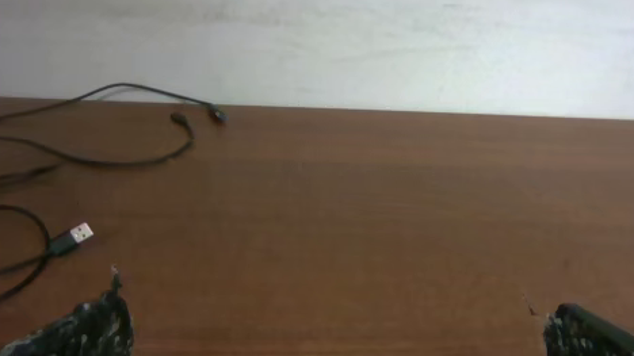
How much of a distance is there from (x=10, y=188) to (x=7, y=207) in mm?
36

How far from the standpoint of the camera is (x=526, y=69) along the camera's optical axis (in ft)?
1.90

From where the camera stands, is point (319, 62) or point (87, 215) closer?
point (87, 215)

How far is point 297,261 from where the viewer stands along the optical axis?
358 millimetres

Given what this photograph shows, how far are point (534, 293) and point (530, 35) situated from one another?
1.241 ft

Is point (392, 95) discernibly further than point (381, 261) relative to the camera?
Yes

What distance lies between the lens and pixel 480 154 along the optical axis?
0.51 metres

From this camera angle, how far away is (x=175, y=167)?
1.591 ft

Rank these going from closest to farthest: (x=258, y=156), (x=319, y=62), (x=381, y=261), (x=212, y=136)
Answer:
(x=381, y=261) < (x=258, y=156) < (x=212, y=136) < (x=319, y=62)

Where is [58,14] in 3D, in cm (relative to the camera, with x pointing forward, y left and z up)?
(58.9, 33.5, 21.4)

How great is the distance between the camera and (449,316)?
1.011ft

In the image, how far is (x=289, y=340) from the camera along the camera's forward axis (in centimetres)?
29.3

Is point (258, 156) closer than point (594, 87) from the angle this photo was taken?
Yes

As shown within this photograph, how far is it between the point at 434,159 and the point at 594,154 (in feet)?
0.67

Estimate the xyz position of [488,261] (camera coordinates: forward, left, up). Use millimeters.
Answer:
(354, -141, -69)

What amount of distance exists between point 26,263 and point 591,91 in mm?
680

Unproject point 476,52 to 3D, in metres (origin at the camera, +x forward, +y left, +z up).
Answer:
(0.573, -0.214, 0.170)

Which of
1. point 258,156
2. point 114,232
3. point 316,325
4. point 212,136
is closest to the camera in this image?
point 316,325

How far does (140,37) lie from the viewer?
0.60 meters

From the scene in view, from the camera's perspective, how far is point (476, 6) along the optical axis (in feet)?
1.78

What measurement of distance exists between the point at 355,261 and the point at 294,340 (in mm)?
88

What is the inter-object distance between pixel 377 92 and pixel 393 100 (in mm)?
26

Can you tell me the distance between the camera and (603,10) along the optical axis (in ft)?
1.74
